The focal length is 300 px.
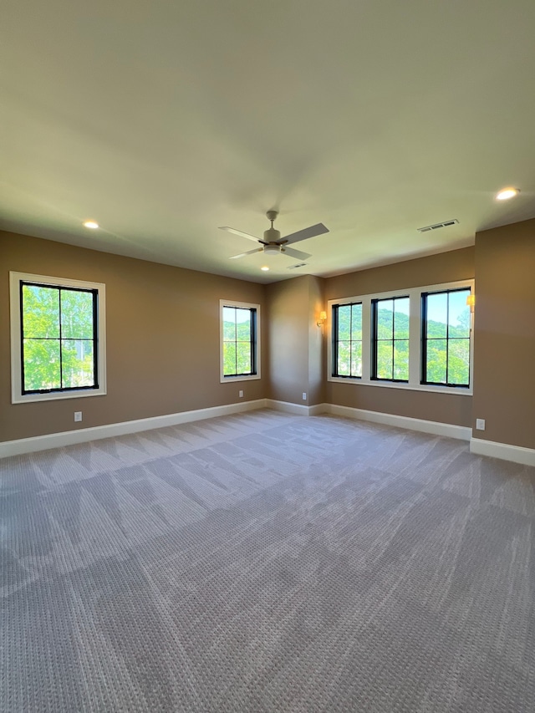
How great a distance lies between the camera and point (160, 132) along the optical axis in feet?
6.74

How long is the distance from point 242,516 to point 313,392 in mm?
3876

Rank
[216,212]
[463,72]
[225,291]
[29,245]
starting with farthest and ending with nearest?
[225,291]
[29,245]
[216,212]
[463,72]

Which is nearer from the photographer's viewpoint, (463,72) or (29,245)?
(463,72)

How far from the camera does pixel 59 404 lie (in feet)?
14.1

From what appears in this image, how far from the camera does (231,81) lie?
5.52ft

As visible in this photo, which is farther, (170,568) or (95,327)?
(95,327)

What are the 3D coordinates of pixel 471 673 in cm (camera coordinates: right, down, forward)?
(91, 141, 135)

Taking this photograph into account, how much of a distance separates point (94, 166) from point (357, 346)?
496cm

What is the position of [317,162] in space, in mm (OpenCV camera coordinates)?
(391, -1526, 2385)

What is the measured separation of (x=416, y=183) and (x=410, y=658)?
10.9ft

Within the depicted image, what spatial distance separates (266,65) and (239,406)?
5572 millimetres

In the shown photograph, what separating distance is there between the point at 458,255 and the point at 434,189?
2187mm

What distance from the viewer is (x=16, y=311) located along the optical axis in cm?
394

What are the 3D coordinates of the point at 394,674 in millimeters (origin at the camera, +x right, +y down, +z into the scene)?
(559, 1406, 1338)

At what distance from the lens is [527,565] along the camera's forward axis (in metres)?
2.00

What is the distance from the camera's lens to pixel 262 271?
5.76m

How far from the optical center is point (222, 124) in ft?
6.51

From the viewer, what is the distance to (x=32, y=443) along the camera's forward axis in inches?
160

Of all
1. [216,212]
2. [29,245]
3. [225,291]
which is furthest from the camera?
[225,291]

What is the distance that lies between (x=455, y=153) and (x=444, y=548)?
9.59ft

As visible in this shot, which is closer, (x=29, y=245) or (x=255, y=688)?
(x=255, y=688)

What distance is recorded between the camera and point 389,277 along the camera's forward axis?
17.7 ft
